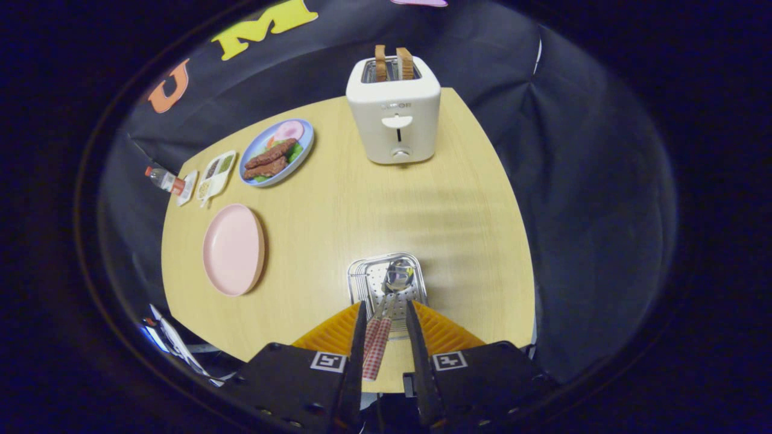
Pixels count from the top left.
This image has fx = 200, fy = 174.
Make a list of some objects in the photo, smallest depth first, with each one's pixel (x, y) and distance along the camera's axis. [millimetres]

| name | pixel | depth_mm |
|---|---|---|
| white toaster | [396, 120] | 213 |
| blue plate | [257, 146] | 379 |

